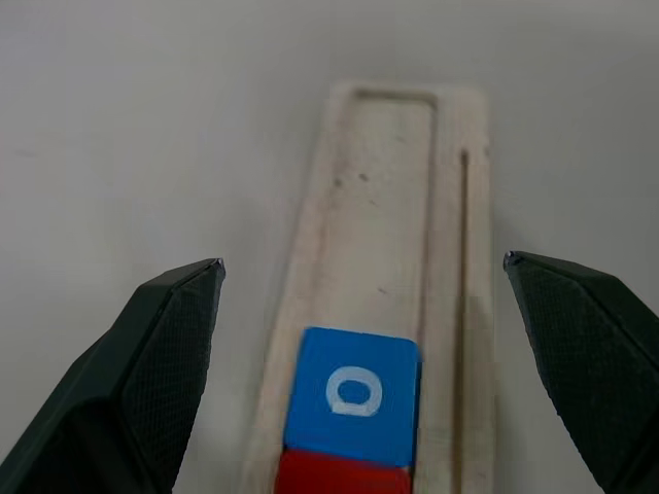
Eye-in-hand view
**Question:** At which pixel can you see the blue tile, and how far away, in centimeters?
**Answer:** (353, 384), 10.1 centimeters

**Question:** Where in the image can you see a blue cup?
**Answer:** This photo doesn't show any blue cup.

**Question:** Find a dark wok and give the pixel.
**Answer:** I can't tell, because I don't see any dark wok.

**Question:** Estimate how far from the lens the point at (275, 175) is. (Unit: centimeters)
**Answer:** 14.2 centimeters

